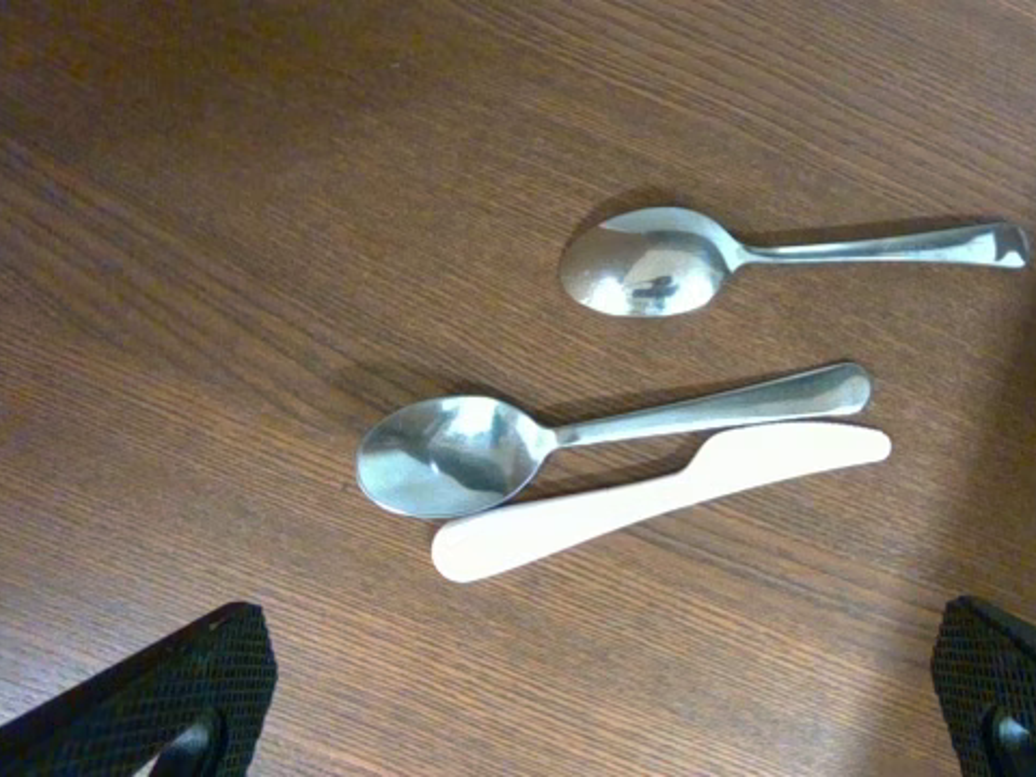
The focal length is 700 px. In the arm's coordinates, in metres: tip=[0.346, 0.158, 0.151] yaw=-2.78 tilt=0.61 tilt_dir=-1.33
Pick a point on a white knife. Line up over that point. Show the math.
White knife: at (488, 542)
Going straight down, the gripper lands at: (570, 550)
Gap right in the image: about -0.029 m
Gap up in the image: about 0.002 m
Image right, in the arm's axes = (cos(yaw), sin(yaw)) = (cos(-2.78), sin(-2.78)) = (-0.935, -0.354)
Image up, in the arm's axes = (-sin(yaw), cos(yaw)) = (0.354, -0.935)
Move = gap right * image right + gap up * image up = -0.029 * (-0.935, -0.354) + 0.002 * (0.354, -0.935) = (0.028, 0.008) m
Goal = tip + move = (0.346, 0.158) + (0.028, 0.008) = (0.374, 0.166) m
Length of the move = sqrt(0.028^2 + 0.008^2) = 0.029 m
Lined up to begin with (within 0.02 m)? 0.029 >= 0.02, so no
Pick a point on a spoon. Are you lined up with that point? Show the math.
Spoon: at (652, 262)
Going straight down, the gripper lands at: (570, 550)
Gap right in the image: about 0.030 m
Gap up in the image: about 0.106 m
Image right, in the arm's axes = (cos(yaw), sin(yaw)) = (cos(-2.78), sin(-2.78)) = (-0.935, -0.354)
Image up, in the arm's axes = (-sin(yaw), cos(yaw)) = (0.354, -0.935)
Move = gap right * image right + gap up * image up = 0.030 * (-0.935, -0.354) + 0.106 * (0.354, -0.935) = (0.009, -0.110) m
Goal = tip + move = (0.346, 0.158) + (0.009, -0.110) = (0.355, 0.048) m
Length of the move = sqrt(0.009^2 + (-0.110)^2) = 0.110 m
Lined up (within 0.02 m)? 0.110 >= 0.02, so no
